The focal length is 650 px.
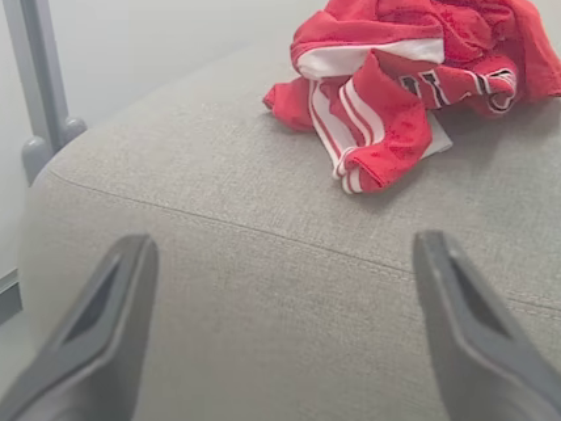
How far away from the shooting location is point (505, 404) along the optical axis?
0.068 m

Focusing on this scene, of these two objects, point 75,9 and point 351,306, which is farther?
point 75,9

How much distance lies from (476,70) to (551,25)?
1.086ft

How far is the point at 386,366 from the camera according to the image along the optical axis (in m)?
0.386

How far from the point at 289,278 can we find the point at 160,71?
68.9 cm

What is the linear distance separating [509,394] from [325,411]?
370 mm

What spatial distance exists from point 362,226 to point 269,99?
149 mm

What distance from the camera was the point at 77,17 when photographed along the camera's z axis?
2.708 ft

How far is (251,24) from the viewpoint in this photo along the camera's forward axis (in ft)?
4.015

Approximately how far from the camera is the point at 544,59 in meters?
0.449

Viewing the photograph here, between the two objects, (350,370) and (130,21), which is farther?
(130,21)

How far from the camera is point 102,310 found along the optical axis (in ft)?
0.290

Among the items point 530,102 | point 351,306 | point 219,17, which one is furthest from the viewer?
point 219,17

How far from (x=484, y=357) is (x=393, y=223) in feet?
1.083

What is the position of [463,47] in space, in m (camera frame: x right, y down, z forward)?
(0.127, -0.113, 0.436)

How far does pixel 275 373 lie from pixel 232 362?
3.4 cm

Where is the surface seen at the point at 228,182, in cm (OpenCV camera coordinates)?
(-3.7, -2.0, 45.5)

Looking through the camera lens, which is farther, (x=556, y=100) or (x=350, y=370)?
(x=556, y=100)

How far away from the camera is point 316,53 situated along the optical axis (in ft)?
1.400

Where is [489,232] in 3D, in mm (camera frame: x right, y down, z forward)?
(124, 13, 382)

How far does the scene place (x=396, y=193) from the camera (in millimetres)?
415

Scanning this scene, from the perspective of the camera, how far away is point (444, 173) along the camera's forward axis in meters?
0.424

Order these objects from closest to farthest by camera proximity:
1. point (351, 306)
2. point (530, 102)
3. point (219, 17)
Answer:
point (351, 306)
point (530, 102)
point (219, 17)
